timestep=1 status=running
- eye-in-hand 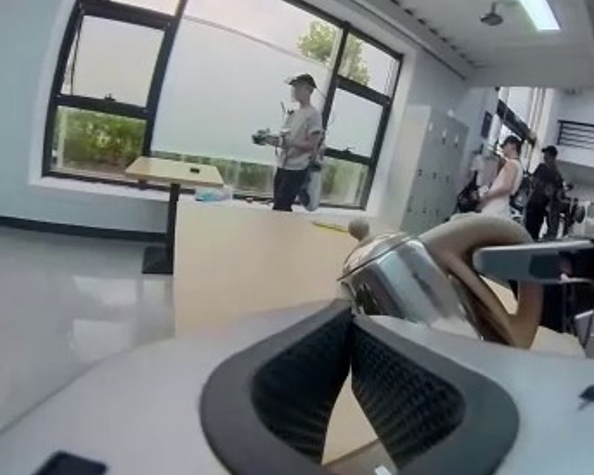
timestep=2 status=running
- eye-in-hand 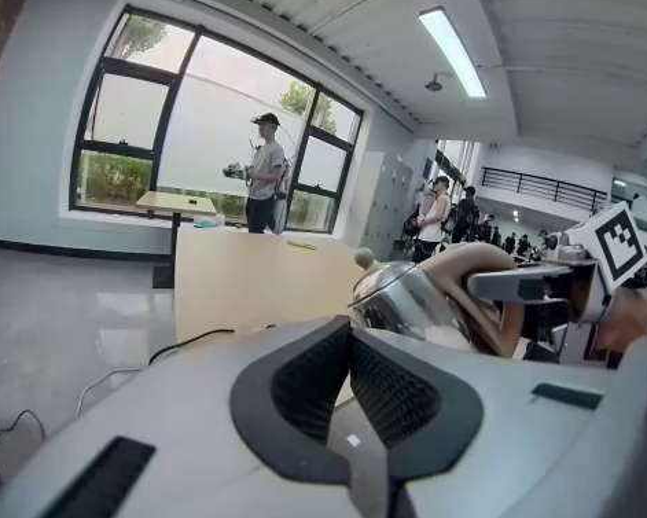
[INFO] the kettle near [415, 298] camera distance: 0.17 m
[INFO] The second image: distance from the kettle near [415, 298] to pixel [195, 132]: 2.64 m
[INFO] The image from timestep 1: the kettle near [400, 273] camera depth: 0.19 m
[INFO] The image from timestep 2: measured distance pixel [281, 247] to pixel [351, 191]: 2.40 m
